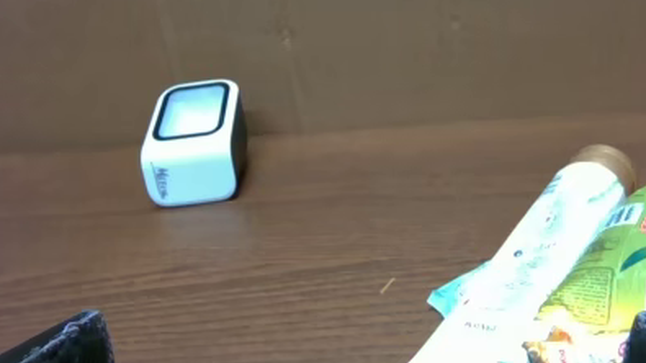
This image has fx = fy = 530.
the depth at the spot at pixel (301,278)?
approximately 16.1 inches
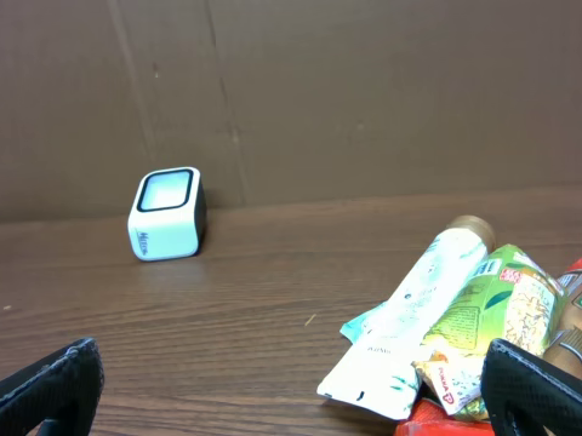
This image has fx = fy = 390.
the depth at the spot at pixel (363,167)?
approximately 23.6 inches
